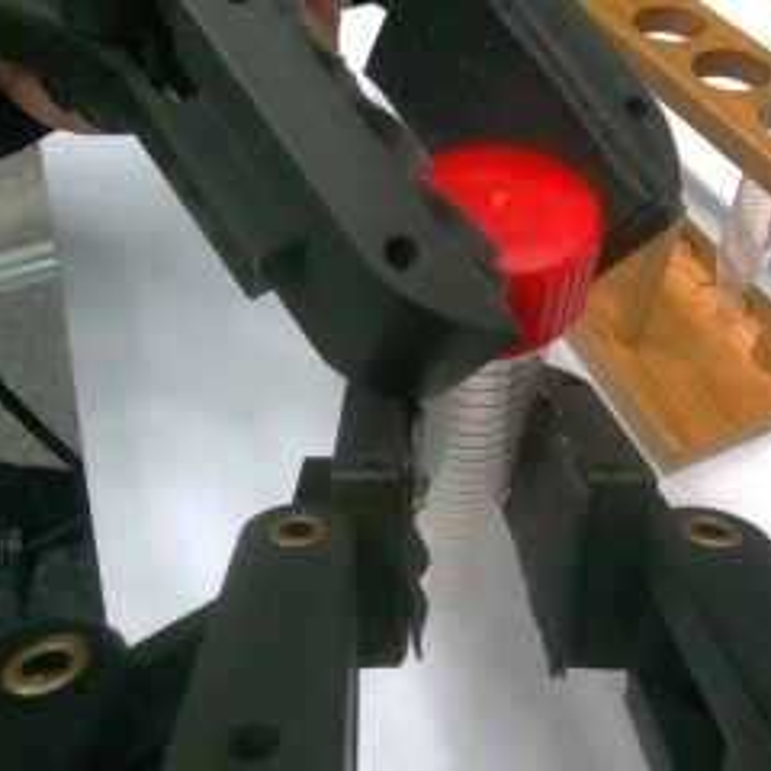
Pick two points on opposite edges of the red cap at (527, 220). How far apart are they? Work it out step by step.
Physical size ≈ 1.7 cm
Edge pixels: (494, 145), (571, 319)
Size in pixels = √((571 - 494)² + (319 - 145)²) = 190 px
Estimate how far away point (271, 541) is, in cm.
6.8
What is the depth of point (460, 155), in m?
0.06
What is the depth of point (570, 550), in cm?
7.6
